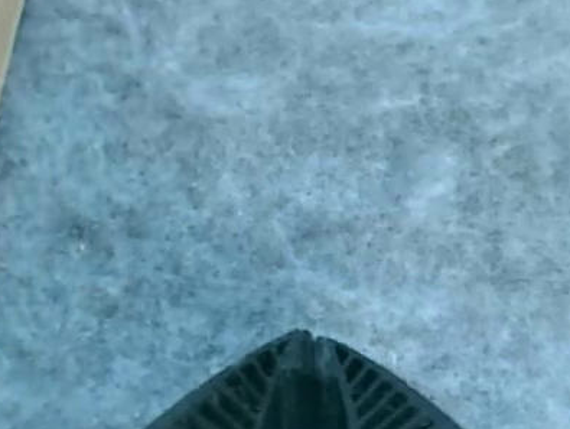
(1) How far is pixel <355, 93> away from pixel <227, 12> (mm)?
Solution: roughly 33mm
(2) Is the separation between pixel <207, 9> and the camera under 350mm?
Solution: yep
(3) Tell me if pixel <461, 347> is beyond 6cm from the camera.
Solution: yep
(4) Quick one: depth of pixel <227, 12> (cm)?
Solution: roughly 14cm
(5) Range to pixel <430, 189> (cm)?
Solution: roughly 13cm
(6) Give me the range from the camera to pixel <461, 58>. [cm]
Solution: roughly 13cm
